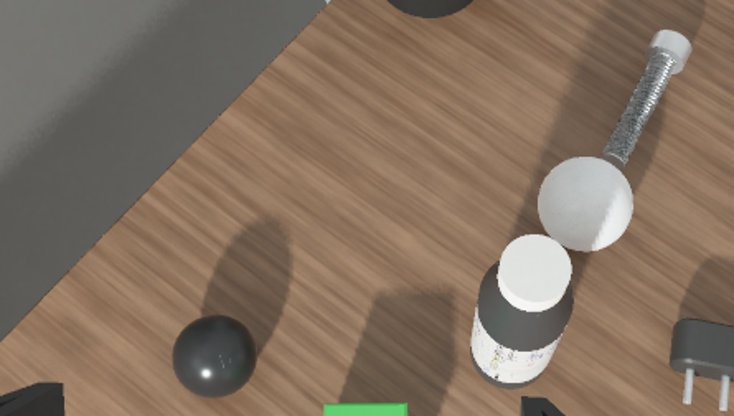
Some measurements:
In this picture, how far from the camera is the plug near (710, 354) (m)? ~0.474 m
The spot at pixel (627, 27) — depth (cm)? ~58.5 cm
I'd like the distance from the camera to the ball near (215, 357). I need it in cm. ~47.4 cm
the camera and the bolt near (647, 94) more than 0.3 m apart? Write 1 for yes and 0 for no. 1
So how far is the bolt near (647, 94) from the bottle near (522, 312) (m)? ~0.209 m
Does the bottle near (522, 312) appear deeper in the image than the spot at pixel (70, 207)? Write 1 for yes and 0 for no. 0
